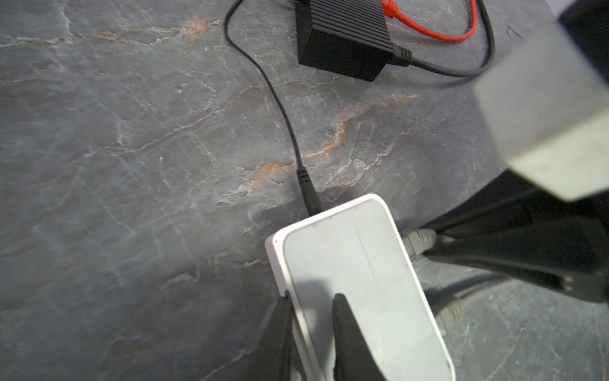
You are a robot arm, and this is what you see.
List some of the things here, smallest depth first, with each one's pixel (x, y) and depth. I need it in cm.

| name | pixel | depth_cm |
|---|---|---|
| white rectangular device | [355, 249] | 10.9 |
| black power cable | [311, 199] | 12.1 |
| gray cable | [448, 317] | 13.2 |
| black power adapter | [352, 38] | 14.6 |
| black power cable | [403, 57] | 18.0 |

